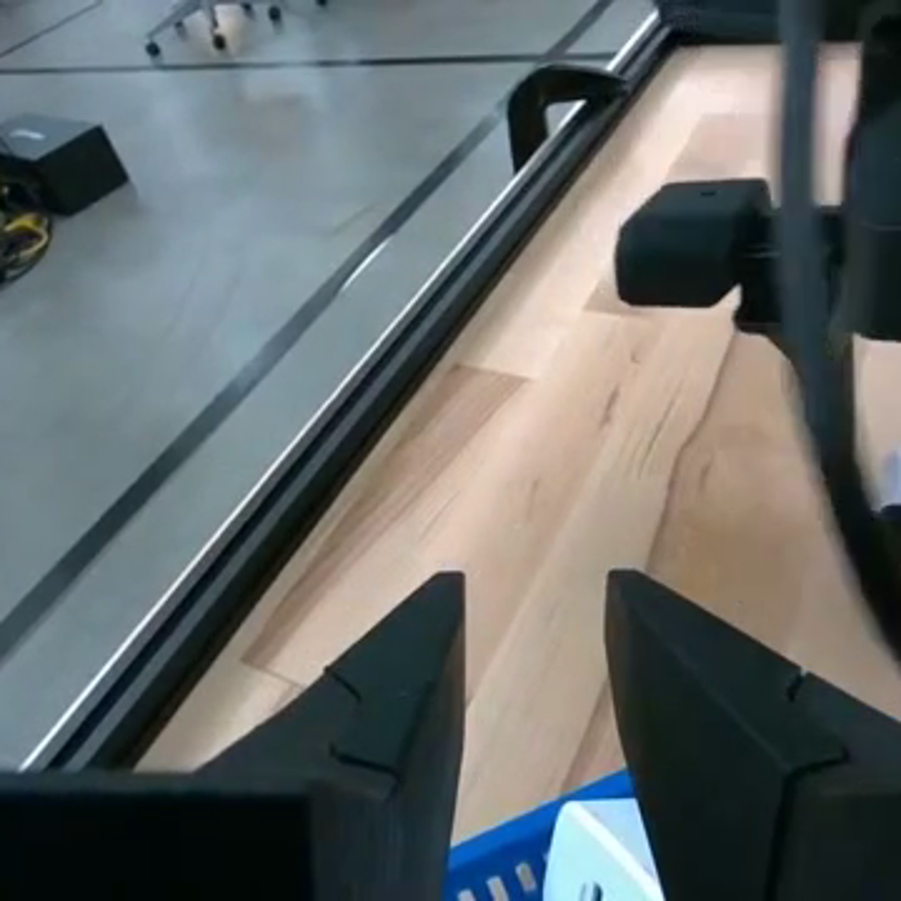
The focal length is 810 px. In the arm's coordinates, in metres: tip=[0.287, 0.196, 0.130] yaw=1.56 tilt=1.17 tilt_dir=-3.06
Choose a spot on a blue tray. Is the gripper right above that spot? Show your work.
Blue tray: pixel (536, 862)
Going straight down, the gripper lands at: (596, 806)
Gap right in the image: about -0.016 m
Gap up in the image: about -0.001 m
Image right, in the arm's axes = (cos(yaw), sin(yaw)) = (cos(1.56), sin(1.56)) = (0.011, 1.000)
Image up, in the arm's axes = (-sin(yaw), cos(yaw)) = (-1.000, 0.011)
Move = gap right * image right + gap up * image up = -0.016 * (0.011, 1.000) + (-0.001) * (-1.000, 0.011) = (0.001, -0.016) m
New position = tip + move = (0.287, 0.196) + (0.001, -0.016) = (0.288, 0.180) m
Distance to move = sqrt(0.001^2 + (-0.016)^2) = 0.016 m
Lined up (within 0.02 m)? 0.016 < 0.02, so yes
